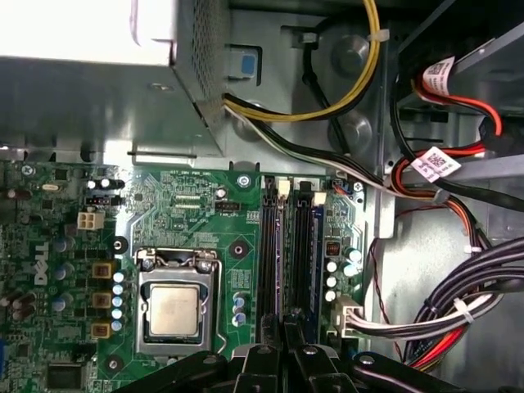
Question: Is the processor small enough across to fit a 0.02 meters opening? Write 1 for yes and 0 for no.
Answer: 0

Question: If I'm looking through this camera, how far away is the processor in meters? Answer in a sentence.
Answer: The camera is 0.198 meters from the processor.

